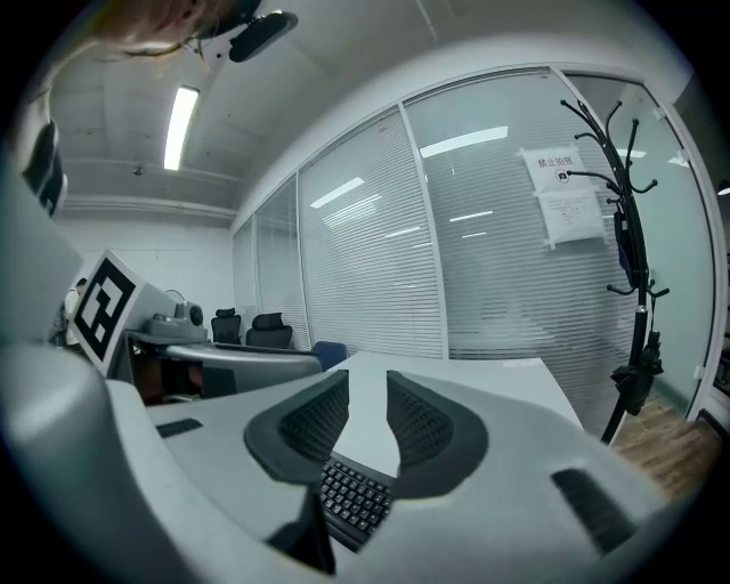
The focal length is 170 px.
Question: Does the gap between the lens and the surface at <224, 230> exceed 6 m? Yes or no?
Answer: No.

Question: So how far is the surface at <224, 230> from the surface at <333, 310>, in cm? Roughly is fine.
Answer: Roughly 321 cm.

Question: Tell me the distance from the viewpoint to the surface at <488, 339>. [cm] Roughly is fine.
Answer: Roughly 69 cm from the viewpoint.

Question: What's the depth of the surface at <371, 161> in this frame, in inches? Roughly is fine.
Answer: Estimated at 39 in.

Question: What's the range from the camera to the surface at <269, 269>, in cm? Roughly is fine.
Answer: About 183 cm.

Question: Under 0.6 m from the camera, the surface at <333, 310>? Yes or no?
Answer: No.

